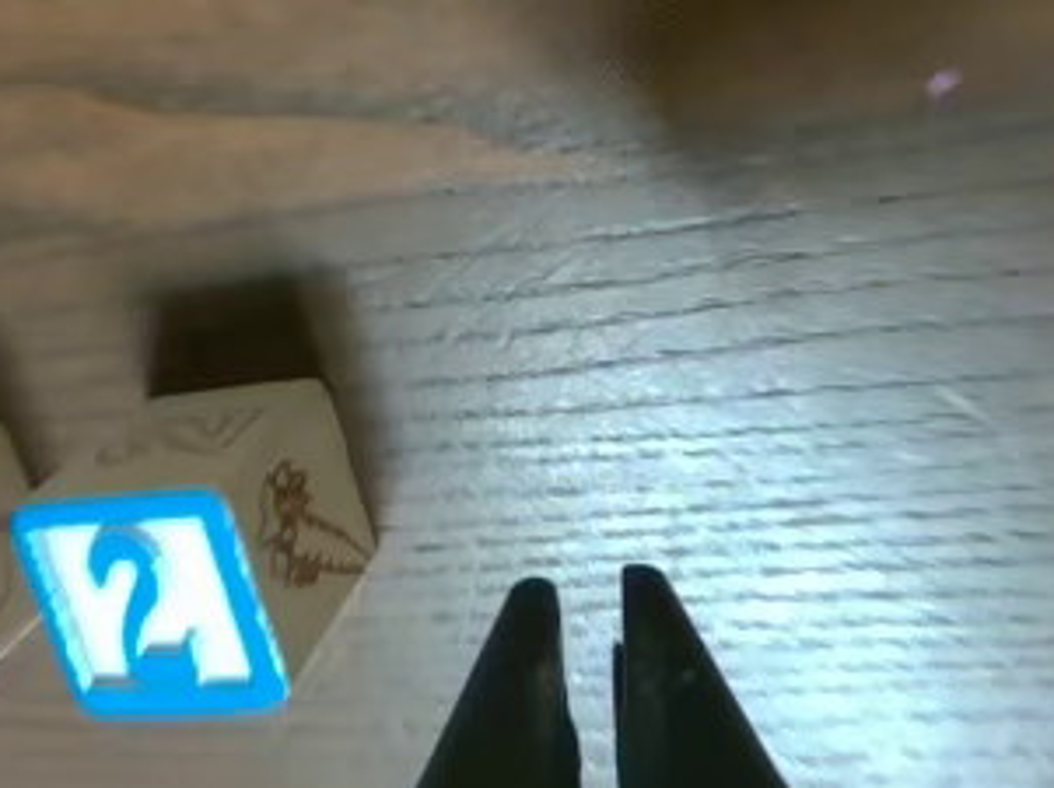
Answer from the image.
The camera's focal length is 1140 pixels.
### How wide is the cube near [194, 534] where the fingers would close on it? Use a full sentence.
From the image, the width of the cube near [194, 534] is estimated at 40 mm.

### Work out how far the cube near [194, 534] is from the camera's viewpoint. Use a full sentence.
Relative to the camera, the cube near [194, 534] sits at a depth of 128 mm.

